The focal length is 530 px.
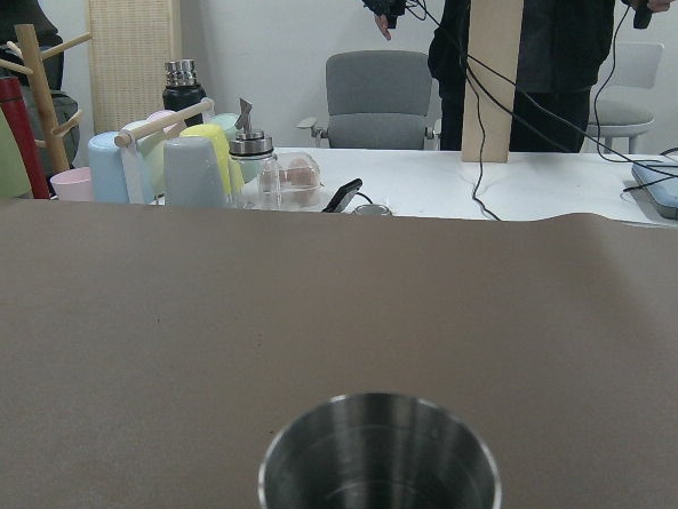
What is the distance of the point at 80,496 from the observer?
244 mm

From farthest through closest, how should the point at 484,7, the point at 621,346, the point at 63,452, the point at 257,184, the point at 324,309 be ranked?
the point at 484,7, the point at 257,184, the point at 324,309, the point at 621,346, the point at 63,452

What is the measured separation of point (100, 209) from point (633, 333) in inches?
20.84

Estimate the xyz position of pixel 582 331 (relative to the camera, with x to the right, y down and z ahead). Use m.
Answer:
(0.162, 0.051, 0.350)

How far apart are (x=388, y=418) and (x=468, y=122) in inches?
39.03

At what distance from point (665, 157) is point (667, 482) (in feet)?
3.29

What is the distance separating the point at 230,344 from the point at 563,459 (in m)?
0.21

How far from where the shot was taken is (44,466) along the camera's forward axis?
10.31 inches

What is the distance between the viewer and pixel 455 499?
153 millimetres

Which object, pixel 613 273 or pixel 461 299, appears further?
pixel 613 273

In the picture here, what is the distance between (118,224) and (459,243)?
344 millimetres

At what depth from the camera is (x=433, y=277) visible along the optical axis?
425mm

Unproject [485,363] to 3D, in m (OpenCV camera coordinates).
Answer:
(0.090, 0.067, 0.324)

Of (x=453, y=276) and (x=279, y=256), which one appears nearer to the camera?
(x=453, y=276)

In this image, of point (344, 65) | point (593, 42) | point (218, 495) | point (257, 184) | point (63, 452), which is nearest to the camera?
point (218, 495)

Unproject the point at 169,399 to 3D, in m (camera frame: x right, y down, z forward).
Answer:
(-0.096, 0.083, 0.303)

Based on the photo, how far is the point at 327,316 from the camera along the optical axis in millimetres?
378

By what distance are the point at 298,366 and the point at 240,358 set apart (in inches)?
1.52

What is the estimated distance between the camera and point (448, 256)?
0.46 meters

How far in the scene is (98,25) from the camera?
2.27 metres

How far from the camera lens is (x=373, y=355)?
335mm

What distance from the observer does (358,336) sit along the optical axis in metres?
0.35

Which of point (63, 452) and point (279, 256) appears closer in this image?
point (63, 452)
